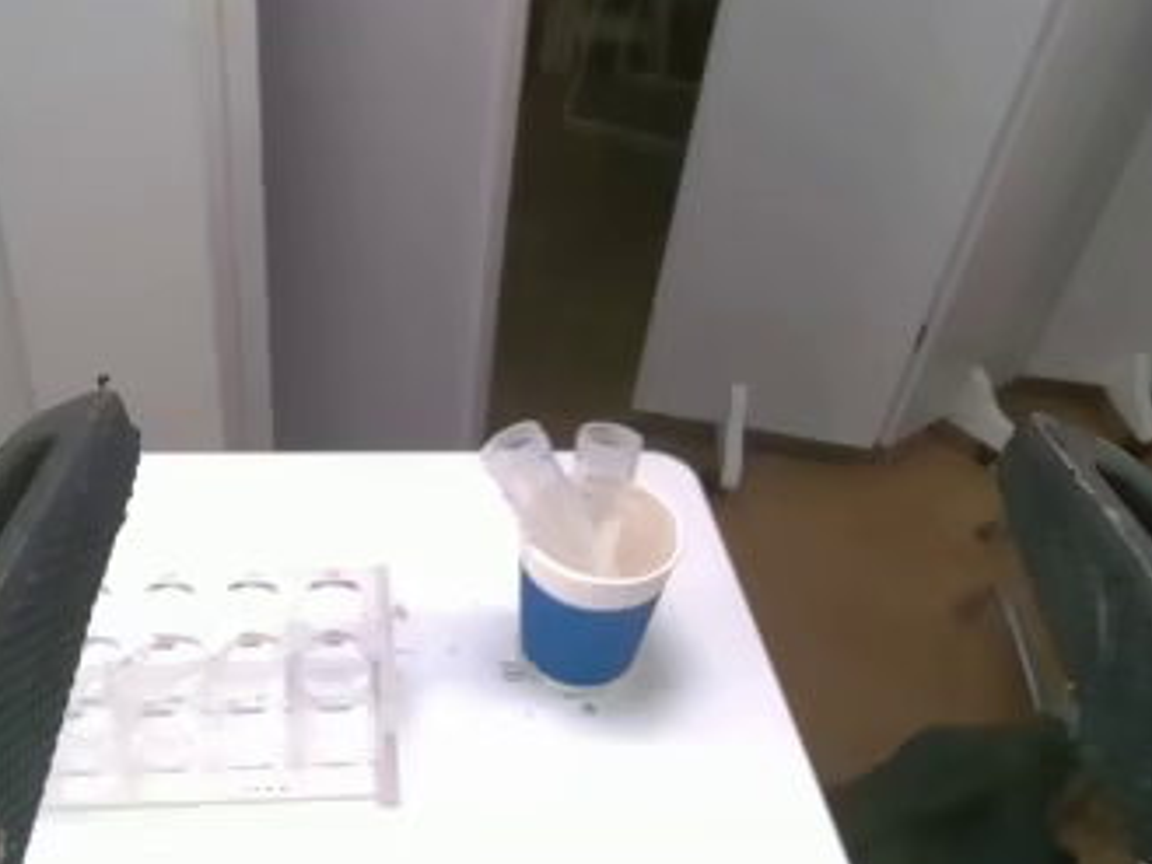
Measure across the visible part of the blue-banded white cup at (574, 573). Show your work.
Physical size ≈ 6.5 cm
Edge pixels: (522, 552), (651, 606)
Size in the image = √((651 - 522)² + (606 - 552)²) = 140 px
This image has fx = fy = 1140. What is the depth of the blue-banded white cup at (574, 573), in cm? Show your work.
Depth = focal length × physical size / size in the image = 1140 × 6.5 / 140 = 52.9 cm
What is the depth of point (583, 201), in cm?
248.4
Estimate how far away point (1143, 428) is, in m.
1.888
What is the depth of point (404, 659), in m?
0.570
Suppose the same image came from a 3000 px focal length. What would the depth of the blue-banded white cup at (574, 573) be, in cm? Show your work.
Depth = focal length × physical size / size in the image = 3000 × 6.5 / 140 = 139.3 cm
